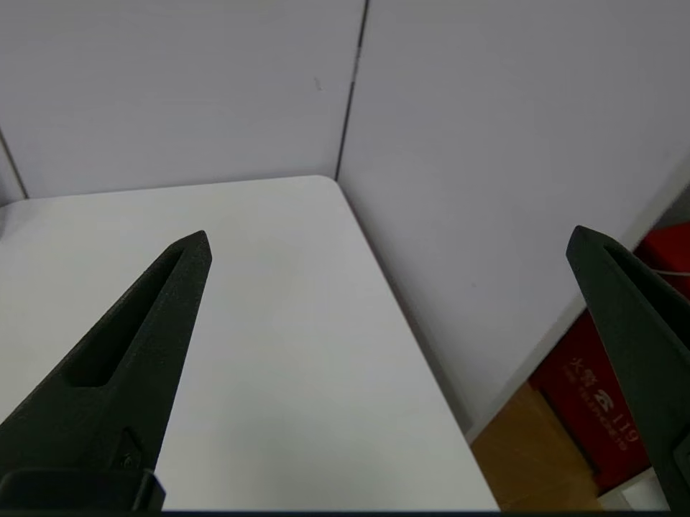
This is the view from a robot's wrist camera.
Who's closer to the camera, the spot at <402, 153> or the spot at <601, 96>? Answer: The spot at <601, 96>.
What's the depth of the spot at <264, 467> in this frame? Answer: 398 mm.
how far away is the spot at <504, 207> from the camera in this shot Answer: 397 mm.
Give me the depth of the spot at <135, 319>. Answer: 95 mm.
Out of the spot at <367, 36> and the spot at <277, 477>, which is closer in? Answer: The spot at <277, 477>.
Measure how far the spot at <264, 467> and the spot at <402, 153> are from each other. Answer: 353 mm.
I'm wondering how far the spot at <367, 36> is from the spot at <504, 207>. Answer: 284 mm.
